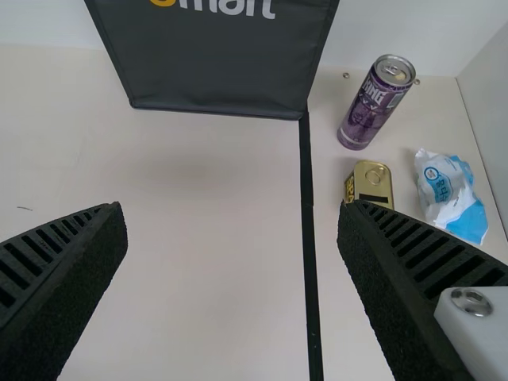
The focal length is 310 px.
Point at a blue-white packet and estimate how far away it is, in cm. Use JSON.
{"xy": [451, 194], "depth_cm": 43.6}
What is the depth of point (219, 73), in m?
0.458
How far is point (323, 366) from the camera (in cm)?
38.3
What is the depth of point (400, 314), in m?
0.069
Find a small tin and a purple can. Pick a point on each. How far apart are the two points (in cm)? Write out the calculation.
Small tin: at (371, 183), depth ≈ 44.7 cm
Purple can: at (375, 103), depth ≈ 41.9 cm
Difference in the image plane ≈ 10.8 cm
Depth difference = 44.7 − 41.9 = 2.8 cm
Total distance = √(difference in the image plane² + depth difference²) = √(10.8² + 2.8²) = 11.2 cm
